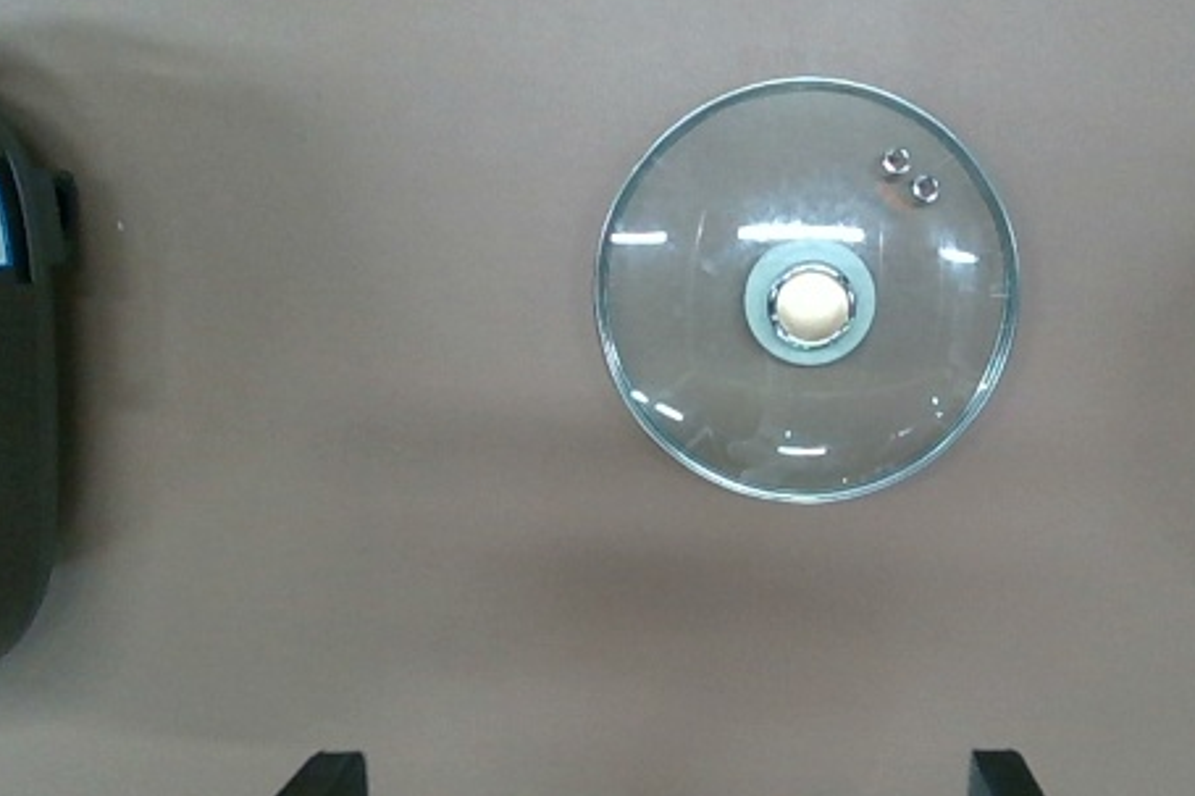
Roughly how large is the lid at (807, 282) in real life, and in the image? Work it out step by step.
Actual size ~ 23.9 cm
Edges: (807, 80), (807, 500)
Size in the image = 500 - 80 = 420 px
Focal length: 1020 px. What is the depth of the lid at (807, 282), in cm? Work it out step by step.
Depth = focal length * actual size / size in the image = 1020 * 23.9 / 420 = 58.0 cm
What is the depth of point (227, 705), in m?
0.63
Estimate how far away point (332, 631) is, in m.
0.62
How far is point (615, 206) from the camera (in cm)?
56.6
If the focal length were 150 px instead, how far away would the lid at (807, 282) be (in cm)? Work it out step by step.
Depth = focal length * actual size / size in the image = 150 * 23.9 / 420 = 8.5 cm
